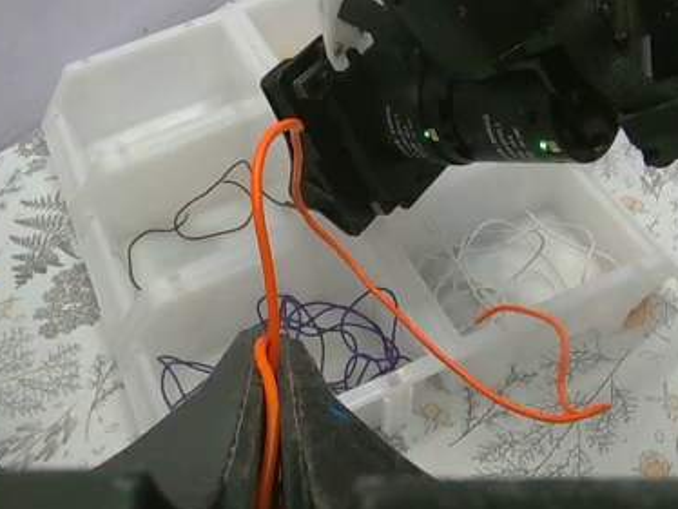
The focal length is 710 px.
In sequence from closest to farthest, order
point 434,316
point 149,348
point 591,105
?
point 591,105 < point 434,316 < point 149,348

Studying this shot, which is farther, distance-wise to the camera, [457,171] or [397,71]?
[457,171]

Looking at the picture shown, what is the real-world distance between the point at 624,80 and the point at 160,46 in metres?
0.413

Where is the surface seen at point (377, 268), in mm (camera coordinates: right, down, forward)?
(23, 9, 434)

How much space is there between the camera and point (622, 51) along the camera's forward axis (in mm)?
258

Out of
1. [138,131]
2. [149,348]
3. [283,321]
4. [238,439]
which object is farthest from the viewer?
[138,131]

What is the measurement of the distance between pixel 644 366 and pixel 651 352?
1.3 centimetres

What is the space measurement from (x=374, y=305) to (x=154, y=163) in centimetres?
18.6

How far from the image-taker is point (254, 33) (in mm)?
568

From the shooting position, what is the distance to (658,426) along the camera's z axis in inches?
17.80

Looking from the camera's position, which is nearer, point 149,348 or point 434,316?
point 434,316

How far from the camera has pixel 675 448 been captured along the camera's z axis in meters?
0.444

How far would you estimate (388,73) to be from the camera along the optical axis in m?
0.337

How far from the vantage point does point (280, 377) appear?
11.4 centimetres

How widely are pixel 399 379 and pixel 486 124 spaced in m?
0.154

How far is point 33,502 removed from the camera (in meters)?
0.032

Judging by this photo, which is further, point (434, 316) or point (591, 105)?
point (434, 316)

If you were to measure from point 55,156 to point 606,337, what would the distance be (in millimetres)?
436

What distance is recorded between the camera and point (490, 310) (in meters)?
0.489

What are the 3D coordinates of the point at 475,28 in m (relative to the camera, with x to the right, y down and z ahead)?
(0.048, -0.079, 0.255)

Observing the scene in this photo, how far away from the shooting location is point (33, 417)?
471mm

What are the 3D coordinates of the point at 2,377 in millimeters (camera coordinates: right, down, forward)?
(-241, 88, 489)

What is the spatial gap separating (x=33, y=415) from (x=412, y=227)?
0.288 meters
